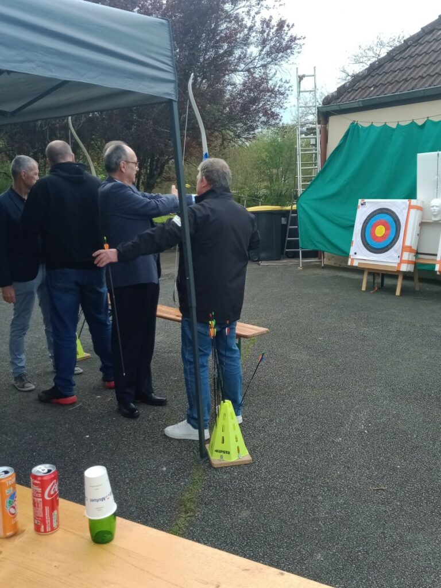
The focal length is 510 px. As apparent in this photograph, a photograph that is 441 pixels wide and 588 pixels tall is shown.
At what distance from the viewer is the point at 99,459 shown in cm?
296

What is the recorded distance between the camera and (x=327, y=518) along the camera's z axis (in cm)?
239

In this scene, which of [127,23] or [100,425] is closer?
[127,23]

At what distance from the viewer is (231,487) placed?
105 inches

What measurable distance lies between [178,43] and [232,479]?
37.3 feet

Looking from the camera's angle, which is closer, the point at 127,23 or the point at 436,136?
the point at 127,23

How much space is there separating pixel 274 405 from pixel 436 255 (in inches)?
178

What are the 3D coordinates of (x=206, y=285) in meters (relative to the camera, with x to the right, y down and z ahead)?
(-0.08, -0.05, 2.94)

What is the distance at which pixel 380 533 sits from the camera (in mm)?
2289

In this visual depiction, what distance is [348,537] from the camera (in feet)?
7.39

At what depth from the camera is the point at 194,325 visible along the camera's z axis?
280cm

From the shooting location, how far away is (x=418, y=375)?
4.20 meters

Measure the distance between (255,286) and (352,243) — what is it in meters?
1.67

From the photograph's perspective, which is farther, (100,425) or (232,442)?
(100,425)

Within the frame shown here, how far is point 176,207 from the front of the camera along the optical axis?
3188mm

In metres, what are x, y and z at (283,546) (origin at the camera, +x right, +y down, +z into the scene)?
(0.28, 1.10, 2.20)

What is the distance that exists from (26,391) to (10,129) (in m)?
8.99

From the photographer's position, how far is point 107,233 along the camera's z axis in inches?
130

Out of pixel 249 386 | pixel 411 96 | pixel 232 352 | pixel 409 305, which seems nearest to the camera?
pixel 232 352

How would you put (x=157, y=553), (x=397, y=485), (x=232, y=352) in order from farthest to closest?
(x=232, y=352)
(x=397, y=485)
(x=157, y=553)

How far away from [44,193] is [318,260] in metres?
7.69

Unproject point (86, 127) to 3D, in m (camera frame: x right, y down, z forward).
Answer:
(-3.14, -3.89, 11.85)

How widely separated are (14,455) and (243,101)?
11.5m
